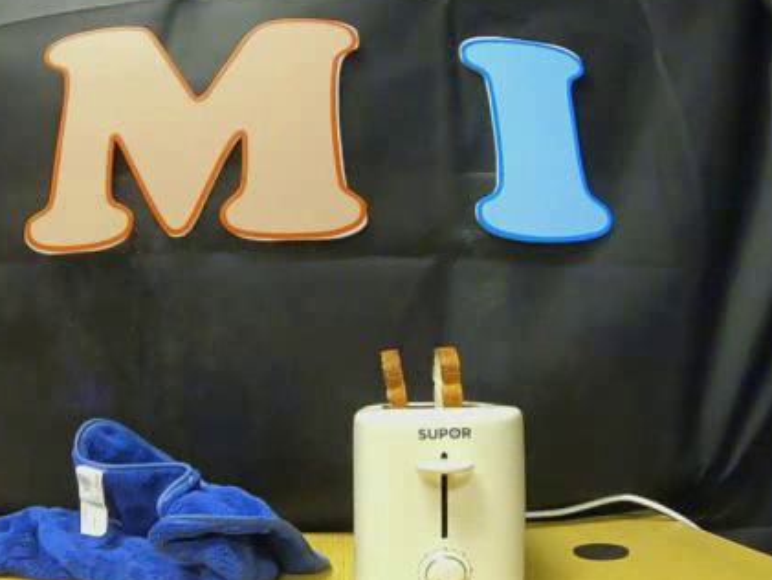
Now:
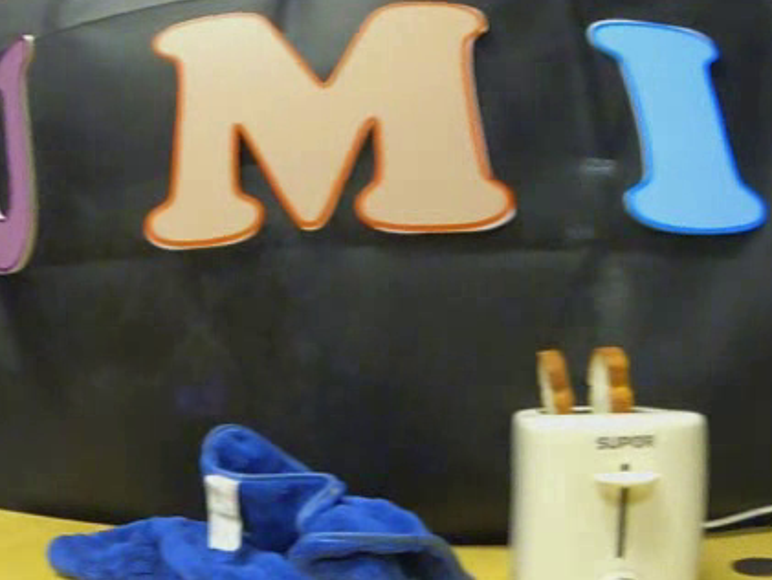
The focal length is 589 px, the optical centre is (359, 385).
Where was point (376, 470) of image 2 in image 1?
[234, 461]
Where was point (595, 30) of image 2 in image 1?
[466, 47]
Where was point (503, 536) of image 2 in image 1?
[348, 521]
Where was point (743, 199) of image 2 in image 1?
[590, 209]
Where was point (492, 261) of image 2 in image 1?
[346, 266]
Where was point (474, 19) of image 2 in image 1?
[347, 36]
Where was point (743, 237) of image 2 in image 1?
[588, 245]
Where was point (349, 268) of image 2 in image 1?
[212, 273]
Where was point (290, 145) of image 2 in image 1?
[162, 156]
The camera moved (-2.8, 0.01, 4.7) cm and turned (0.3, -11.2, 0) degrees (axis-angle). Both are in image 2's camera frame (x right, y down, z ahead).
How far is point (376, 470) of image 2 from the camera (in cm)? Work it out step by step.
Same point in image 1: (234, 461)
Lens distortion: too large to triangulate
Depth by eye ≈ 62.6 cm
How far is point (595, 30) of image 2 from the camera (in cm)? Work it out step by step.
Same point in image 1: (466, 47)
Lens distortion: too large to triangulate
Depth by eye ≈ 54.5 cm
